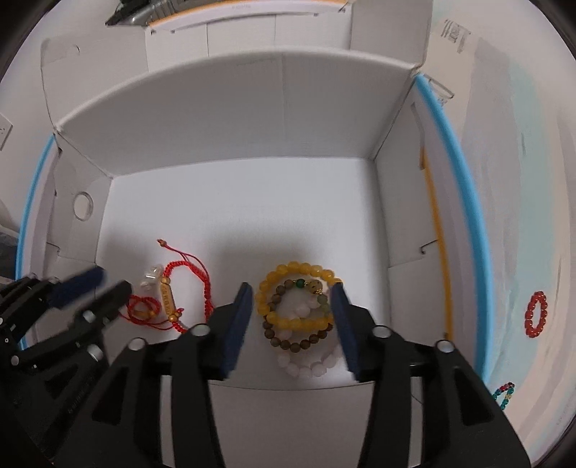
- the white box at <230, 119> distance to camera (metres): 0.159
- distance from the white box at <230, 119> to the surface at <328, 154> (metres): 0.101
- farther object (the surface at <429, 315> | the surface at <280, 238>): surface at <280, 238>
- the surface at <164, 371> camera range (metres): 0.061
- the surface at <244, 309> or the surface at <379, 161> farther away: surface at <379, 161>
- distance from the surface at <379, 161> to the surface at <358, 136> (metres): 0.036
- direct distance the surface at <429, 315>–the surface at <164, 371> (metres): 0.146
